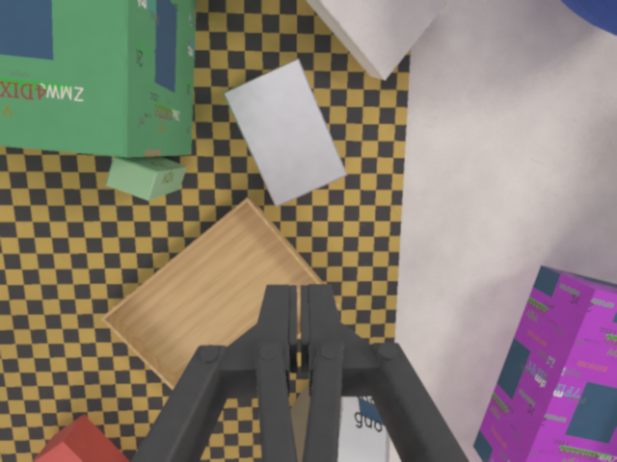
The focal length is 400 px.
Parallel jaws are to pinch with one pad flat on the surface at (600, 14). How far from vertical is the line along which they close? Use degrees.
72 deg

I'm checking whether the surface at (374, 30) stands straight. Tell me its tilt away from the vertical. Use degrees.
64 deg

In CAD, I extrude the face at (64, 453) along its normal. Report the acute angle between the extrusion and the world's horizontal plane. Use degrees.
90 deg

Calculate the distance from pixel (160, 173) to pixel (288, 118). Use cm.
7.0 cm

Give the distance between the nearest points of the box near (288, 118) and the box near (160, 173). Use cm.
3.7 cm

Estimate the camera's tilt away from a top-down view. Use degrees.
12 deg

